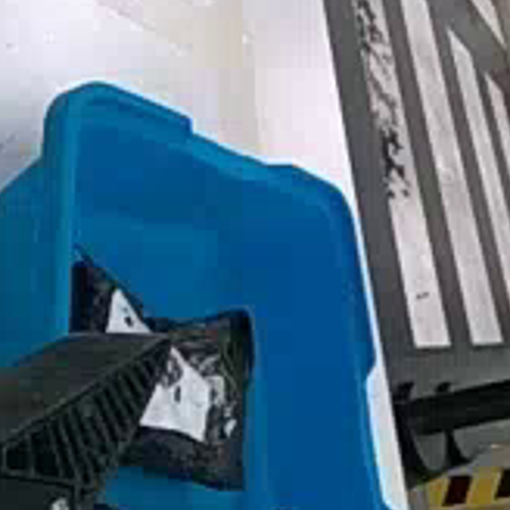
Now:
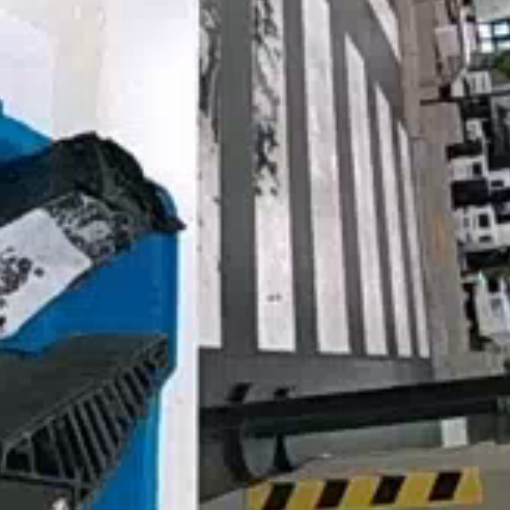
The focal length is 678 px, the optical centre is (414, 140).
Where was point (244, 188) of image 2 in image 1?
[377, 193]
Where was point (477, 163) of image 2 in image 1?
out of view
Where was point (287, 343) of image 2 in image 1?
[441, 338]
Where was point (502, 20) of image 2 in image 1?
out of view
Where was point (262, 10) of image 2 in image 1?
[365, 18]
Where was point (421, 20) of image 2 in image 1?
out of view
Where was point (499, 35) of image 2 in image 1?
out of view
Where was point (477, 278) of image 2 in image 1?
out of view
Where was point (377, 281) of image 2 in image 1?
out of view
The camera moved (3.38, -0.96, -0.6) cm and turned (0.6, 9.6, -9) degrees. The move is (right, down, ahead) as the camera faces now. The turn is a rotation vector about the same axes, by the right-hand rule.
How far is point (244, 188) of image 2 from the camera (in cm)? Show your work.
Same point in image 1: (377, 193)
Lens distortion: small
Without the rotation = (377, 193) rotated by (-0.6, -9.6, 9) degrees = (253, 186)
Shift in x = 253 - 244 = 9 px, too small to triangulate
Depth by eye: about 266.0 cm
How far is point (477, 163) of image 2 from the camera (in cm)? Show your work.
Same point in image 1: out of view, so can't triangulate
Depth by eye: about 742.8 cm
